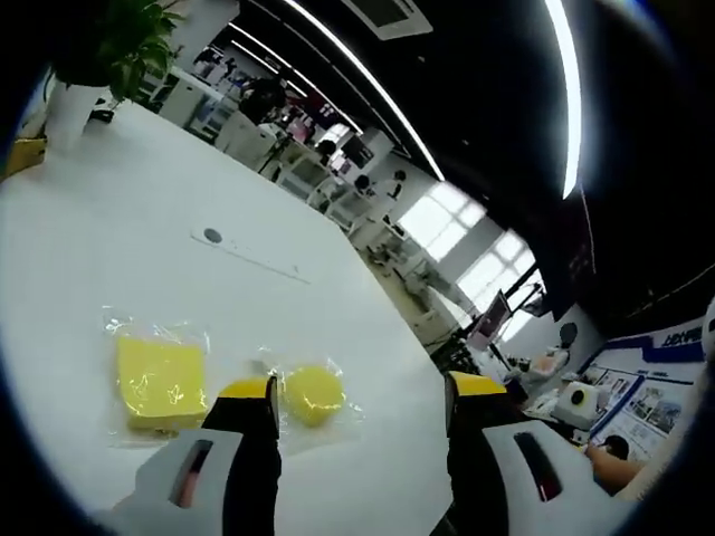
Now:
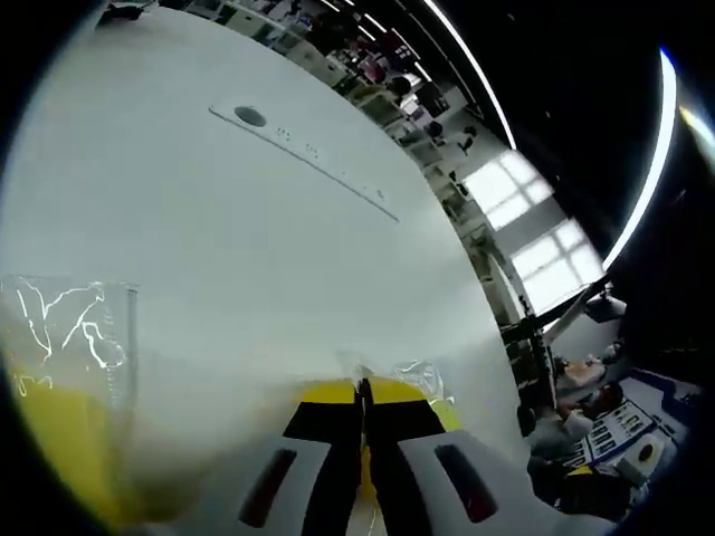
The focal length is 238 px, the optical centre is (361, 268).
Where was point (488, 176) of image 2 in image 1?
[422, 212]
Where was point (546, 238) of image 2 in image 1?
[488, 255]
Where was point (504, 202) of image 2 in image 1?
[441, 233]
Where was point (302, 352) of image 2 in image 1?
[260, 352]
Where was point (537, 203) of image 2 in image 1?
[473, 226]
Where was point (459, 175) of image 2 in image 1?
[393, 218]
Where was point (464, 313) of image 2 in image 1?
[373, 337]
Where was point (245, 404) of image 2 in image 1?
[240, 369]
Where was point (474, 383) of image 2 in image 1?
[383, 379]
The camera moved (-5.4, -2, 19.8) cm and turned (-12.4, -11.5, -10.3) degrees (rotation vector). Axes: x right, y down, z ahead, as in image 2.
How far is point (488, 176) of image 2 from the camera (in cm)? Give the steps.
Match in image 1: (422, 212)
Lens distortion: too large to triangulate
Depth ≈ 474.3 cm
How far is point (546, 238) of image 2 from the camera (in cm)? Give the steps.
Match in image 1: (488, 255)
Lens distortion: too large to triangulate
Depth ≈ 370.4 cm
